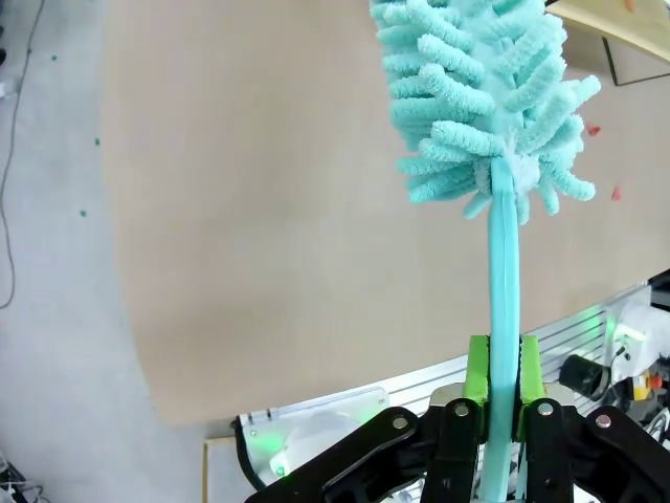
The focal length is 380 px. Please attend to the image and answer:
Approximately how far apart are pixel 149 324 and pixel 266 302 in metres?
0.121

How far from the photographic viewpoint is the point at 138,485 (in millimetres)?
1220

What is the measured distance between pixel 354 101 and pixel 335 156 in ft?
0.241

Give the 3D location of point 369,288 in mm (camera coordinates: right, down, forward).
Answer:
(30, 20, 432)

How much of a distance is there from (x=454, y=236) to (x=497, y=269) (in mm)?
379

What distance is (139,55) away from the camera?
0.298 m

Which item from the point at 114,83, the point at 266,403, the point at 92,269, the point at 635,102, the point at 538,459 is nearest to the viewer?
the point at 538,459

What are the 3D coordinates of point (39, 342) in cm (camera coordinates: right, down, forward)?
(-110.3, 25.7, 104.5)

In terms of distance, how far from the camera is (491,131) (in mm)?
121

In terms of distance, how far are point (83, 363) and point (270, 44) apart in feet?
4.189

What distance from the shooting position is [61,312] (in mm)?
1068

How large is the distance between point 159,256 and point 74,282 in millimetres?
1045

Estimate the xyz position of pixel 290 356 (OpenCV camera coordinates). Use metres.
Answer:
(-0.056, 0.092, 0.396)

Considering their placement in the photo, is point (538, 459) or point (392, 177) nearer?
point (538, 459)

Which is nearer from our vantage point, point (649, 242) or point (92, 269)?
point (649, 242)

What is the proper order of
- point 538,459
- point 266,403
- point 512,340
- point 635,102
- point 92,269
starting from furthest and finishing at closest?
point 92,269, point 635,102, point 266,403, point 512,340, point 538,459

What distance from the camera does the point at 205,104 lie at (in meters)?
0.335

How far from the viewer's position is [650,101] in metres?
0.633

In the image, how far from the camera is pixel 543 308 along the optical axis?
587mm

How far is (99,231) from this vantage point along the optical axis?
3.570 ft

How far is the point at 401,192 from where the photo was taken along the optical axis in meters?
0.441

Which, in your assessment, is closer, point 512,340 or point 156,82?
point 512,340

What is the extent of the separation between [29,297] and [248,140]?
1.233 meters
